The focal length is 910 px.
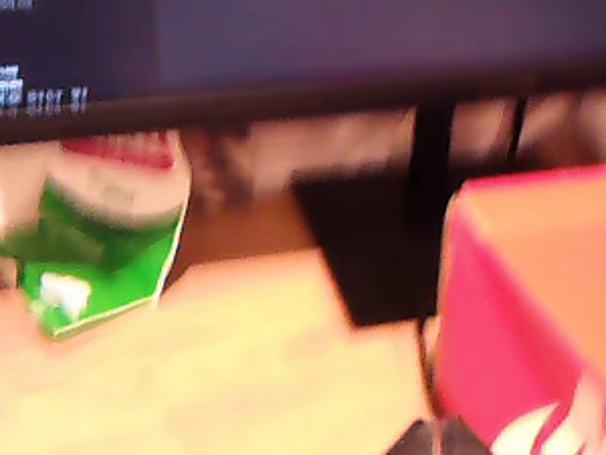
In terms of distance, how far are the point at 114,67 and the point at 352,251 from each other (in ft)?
0.609

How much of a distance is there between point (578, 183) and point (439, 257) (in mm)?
164

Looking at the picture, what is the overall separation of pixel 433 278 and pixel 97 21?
228 mm

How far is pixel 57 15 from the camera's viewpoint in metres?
0.421

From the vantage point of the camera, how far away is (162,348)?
486 millimetres

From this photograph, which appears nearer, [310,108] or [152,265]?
[310,108]

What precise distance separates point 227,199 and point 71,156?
10.6 centimetres

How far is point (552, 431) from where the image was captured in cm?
32.5

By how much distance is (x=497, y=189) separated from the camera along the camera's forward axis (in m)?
0.384

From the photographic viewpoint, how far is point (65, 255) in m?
0.537

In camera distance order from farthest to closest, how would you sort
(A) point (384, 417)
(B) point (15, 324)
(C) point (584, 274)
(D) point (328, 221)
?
(D) point (328, 221), (B) point (15, 324), (A) point (384, 417), (C) point (584, 274)

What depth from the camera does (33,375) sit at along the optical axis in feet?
1.547

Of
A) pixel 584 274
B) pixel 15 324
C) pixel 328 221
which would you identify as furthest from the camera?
pixel 328 221

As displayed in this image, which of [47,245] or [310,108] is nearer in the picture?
[310,108]

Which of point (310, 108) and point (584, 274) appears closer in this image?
point (584, 274)

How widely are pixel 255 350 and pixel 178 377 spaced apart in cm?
4.2

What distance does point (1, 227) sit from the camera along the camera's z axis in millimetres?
573

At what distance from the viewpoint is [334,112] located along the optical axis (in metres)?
0.467

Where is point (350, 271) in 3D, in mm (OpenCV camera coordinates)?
(28, 26, 534)

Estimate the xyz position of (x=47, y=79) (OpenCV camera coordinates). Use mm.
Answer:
(-113, -66, 431)

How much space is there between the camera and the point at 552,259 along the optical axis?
0.344 m

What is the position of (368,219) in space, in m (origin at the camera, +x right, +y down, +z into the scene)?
(0.042, -0.005, 0.584)

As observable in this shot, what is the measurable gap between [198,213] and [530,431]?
0.321 meters
